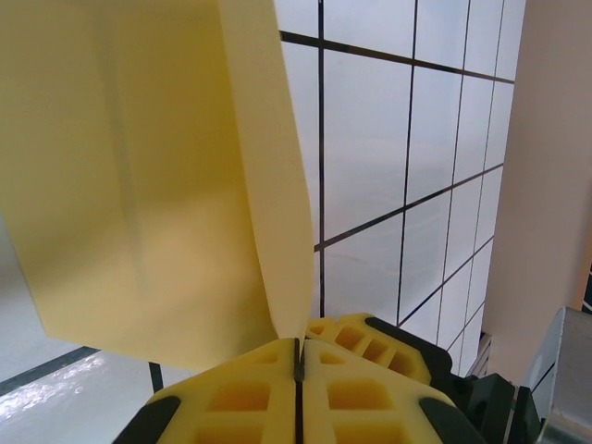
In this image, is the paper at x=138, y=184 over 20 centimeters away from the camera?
no
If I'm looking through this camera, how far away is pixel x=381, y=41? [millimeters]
208 millimeters
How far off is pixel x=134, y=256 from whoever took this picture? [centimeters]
11.6 centimeters
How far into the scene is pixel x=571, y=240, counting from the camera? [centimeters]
51.6 centimeters
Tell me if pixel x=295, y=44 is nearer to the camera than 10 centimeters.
no
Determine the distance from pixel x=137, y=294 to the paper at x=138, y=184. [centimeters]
3.6 centimeters
